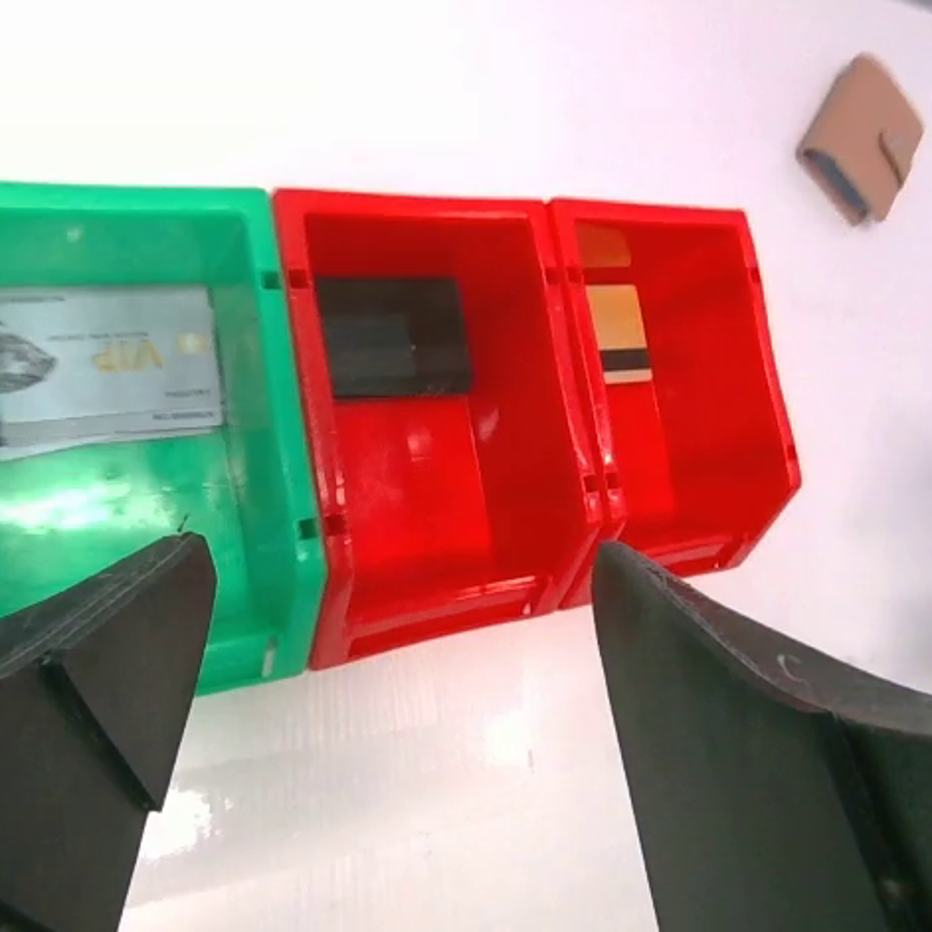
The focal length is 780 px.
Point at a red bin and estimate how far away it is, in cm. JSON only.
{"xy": [458, 495], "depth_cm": 37.6}
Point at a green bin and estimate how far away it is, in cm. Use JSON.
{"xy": [8, 531], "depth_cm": 29.4}
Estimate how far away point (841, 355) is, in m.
0.503
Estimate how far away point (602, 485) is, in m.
0.318
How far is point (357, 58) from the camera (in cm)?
38.4
